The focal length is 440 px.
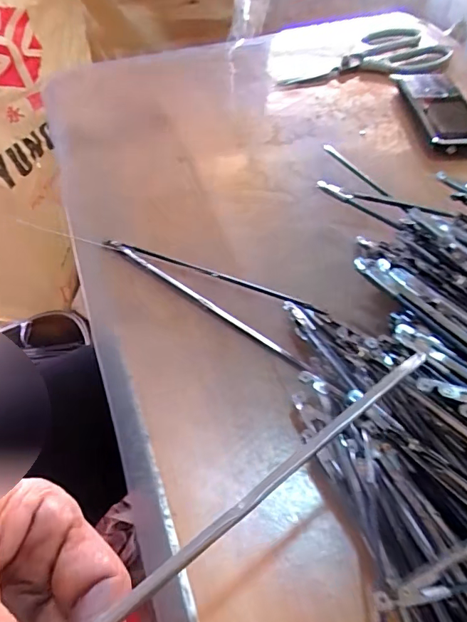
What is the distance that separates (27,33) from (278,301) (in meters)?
0.606

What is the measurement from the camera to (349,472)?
0.211 meters

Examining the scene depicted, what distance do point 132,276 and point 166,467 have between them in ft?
0.447

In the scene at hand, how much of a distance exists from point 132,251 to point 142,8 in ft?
2.141

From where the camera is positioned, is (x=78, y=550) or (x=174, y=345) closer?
(x=78, y=550)

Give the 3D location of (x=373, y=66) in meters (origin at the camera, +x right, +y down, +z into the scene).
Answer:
(0.154, -0.269, 0.489)

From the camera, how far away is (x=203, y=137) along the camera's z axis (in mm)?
405

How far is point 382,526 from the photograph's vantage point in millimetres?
197

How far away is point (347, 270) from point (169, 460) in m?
0.172

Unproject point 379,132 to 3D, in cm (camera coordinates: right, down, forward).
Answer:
(13.6, -16.7, 41.3)

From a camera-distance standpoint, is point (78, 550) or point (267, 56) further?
point (267, 56)

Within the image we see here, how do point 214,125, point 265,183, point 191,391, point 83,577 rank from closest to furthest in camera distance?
point 83,577, point 191,391, point 265,183, point 214,125

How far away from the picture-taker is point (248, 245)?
1.099ft

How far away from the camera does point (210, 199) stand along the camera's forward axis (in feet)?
1.218

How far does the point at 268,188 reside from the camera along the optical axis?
371 mm

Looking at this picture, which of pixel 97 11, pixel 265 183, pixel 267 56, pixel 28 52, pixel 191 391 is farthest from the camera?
pixel 97 11

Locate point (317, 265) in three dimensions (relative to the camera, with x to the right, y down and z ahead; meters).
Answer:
(0.059, -0.032, 0.315)

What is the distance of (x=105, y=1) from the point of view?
734mm

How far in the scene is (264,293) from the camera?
0.292 meters

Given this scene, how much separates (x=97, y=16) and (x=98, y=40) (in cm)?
7.5

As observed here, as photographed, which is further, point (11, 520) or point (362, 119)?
point (362, 119)

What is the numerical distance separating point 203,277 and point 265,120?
20.6 centimetres

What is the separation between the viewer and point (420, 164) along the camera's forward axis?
39.0 cm
